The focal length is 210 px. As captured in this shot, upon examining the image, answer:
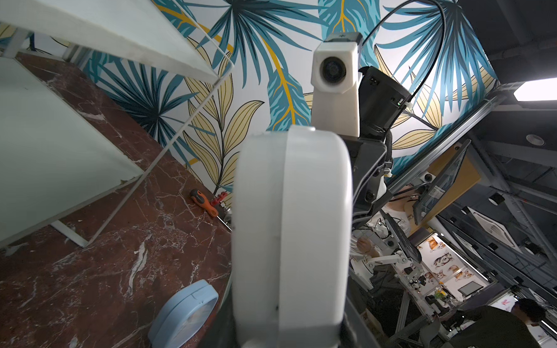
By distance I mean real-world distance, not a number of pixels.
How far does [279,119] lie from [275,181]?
678 mm

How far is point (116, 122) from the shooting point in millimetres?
620

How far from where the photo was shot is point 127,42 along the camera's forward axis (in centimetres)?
11.7

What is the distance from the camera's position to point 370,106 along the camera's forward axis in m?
0.241

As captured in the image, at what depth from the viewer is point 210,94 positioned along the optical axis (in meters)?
0.281

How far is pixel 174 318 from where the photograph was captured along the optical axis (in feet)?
0.979

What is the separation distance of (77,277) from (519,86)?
1.107m

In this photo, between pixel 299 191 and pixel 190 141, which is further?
pixel 190 141

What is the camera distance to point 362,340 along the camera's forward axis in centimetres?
6.3

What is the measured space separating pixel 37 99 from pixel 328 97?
34.9cm

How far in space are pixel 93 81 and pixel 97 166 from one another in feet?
2.143

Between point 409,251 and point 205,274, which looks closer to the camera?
point 205,274

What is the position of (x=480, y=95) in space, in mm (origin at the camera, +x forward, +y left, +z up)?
(683, -681, 248)

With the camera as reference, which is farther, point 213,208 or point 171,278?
point 213,208

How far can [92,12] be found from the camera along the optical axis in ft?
0.340

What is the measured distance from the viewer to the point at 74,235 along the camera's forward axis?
34.6 centimetres

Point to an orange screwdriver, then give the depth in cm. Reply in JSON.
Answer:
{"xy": [204, 203], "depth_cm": 63.5}

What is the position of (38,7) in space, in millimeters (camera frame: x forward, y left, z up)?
(76, 82, 53)
